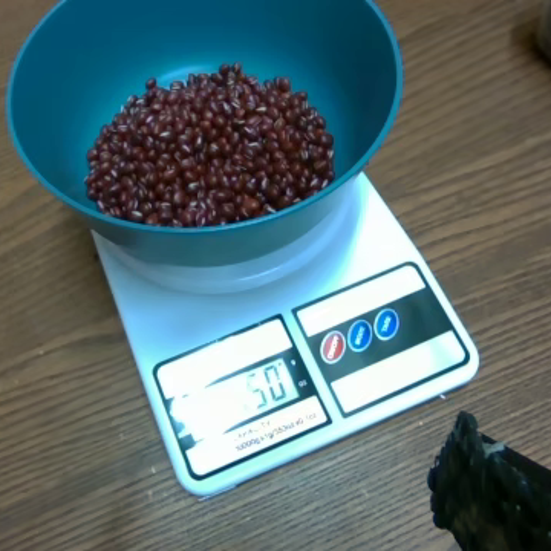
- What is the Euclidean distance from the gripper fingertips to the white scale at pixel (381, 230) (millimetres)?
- 195mm
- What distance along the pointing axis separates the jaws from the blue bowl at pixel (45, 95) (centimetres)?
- 17.8cm
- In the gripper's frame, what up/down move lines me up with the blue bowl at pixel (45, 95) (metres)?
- 0.046m up
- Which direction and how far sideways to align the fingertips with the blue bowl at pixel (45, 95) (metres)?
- 0.079m to the left
